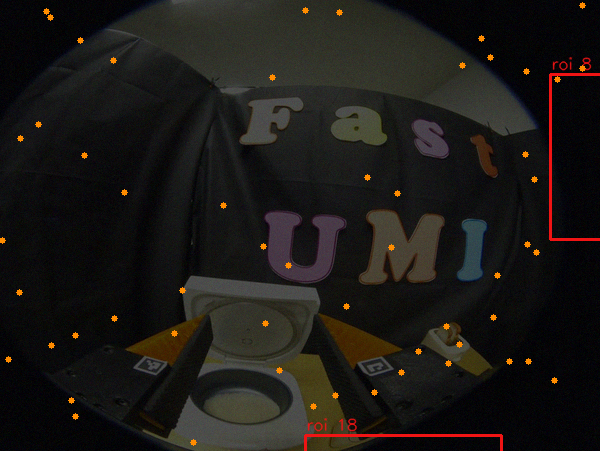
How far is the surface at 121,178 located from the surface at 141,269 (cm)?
33.3

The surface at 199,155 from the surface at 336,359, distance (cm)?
81.2

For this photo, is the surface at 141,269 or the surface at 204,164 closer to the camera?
surface at 141,269

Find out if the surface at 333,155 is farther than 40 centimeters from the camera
Yes

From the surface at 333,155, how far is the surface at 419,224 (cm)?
42.0

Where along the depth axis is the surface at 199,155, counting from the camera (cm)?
66.5

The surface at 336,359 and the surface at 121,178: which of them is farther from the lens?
surface at 121,178

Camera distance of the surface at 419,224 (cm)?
62.0

